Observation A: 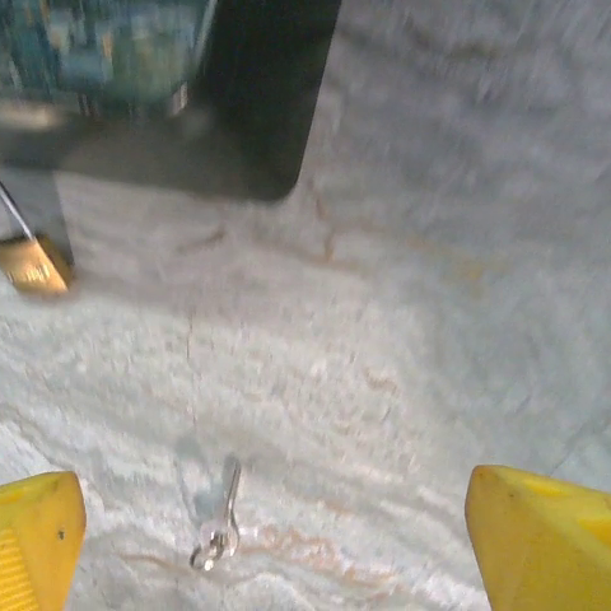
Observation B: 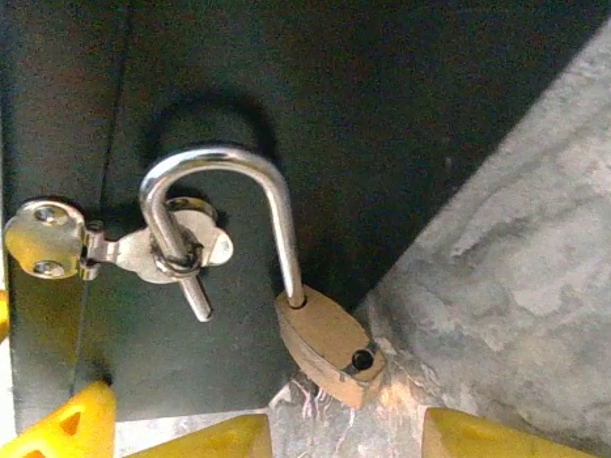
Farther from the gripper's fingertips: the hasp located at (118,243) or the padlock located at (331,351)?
hasp

